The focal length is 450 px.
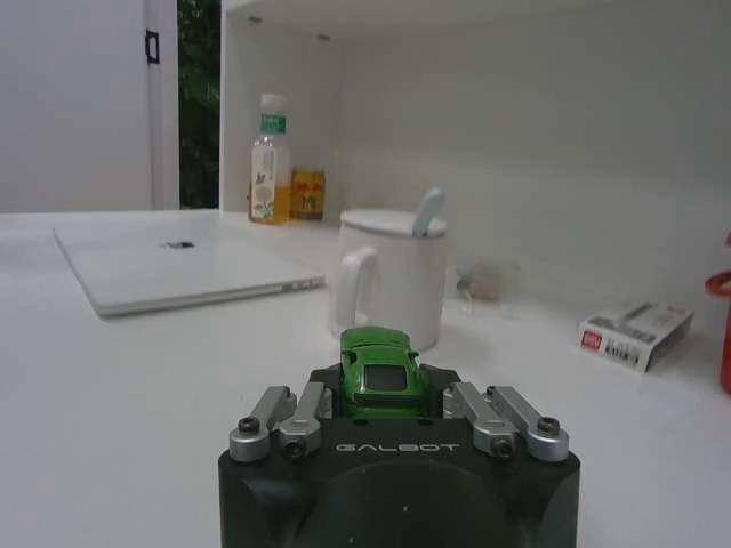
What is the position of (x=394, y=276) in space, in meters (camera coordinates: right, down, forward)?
(0.024, -0.001, 0.319)

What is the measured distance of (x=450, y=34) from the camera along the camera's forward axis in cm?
67.7

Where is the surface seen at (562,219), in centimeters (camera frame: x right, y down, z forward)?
(26.0, -7.6, 57.6)

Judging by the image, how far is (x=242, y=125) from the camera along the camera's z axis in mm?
800

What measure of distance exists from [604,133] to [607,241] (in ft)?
0.420

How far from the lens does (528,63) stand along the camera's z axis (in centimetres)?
58.7

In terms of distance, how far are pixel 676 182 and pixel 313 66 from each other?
63.9cm

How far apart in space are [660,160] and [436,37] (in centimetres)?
38.8

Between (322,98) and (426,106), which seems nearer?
(426,106)

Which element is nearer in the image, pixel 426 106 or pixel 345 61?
pixel 426 106

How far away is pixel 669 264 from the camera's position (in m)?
0.487

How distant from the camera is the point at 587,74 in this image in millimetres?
531

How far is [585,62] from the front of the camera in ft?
1.746

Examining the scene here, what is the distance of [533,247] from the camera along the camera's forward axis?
0.610m

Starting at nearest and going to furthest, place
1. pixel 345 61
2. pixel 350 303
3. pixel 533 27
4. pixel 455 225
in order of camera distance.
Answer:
pixel 350 303 → pixel 533 27 → pixel 455 225 → pixel 345 61

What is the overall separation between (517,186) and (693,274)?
0.234 meters

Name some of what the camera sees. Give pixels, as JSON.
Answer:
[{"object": "tiny green toy car", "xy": [380, 367]}, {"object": "small carton", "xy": [634, 335]}]

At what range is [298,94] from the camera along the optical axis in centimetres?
84.0
